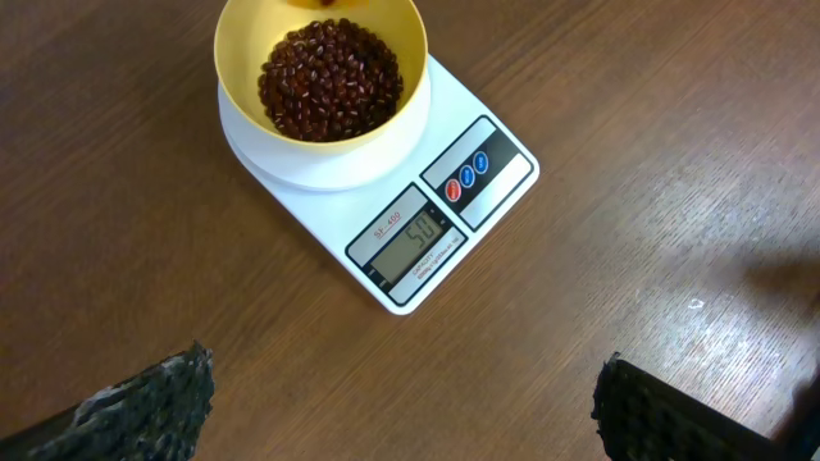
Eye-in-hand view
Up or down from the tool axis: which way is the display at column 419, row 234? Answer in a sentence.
In the gripper's own frame, the vertical direction toward the display at column 419, row 234 is down.

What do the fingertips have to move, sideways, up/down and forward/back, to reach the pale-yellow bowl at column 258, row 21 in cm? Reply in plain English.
9.4 cm to the left, 7.7 cm up and 21.5 cm forward in the gripper frame.

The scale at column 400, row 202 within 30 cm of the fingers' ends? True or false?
true

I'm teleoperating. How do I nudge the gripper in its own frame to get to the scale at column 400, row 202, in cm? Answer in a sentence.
The TCP reaches the scale at column 400, row 202 after a tool-frame translation of 0.7 cm to the left, 3.6 cm down and 19.5 cm forward.

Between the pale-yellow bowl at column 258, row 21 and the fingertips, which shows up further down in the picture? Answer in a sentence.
In the picture, the fingertips appear further down.

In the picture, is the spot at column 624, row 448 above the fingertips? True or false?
False.

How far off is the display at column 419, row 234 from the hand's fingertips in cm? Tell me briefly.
Approximately 19.5 cm.

